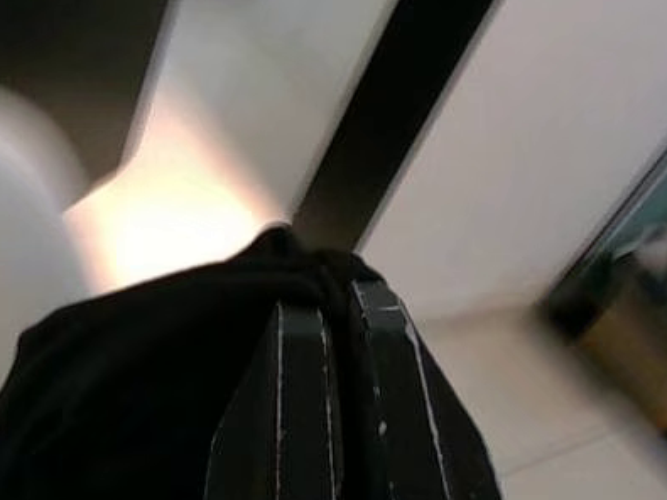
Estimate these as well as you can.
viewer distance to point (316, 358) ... 8.4 centimetres.
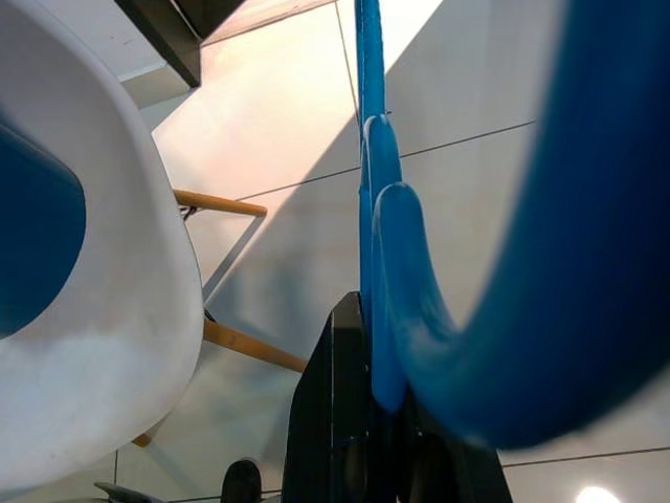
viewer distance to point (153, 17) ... 86.4 centimetres.
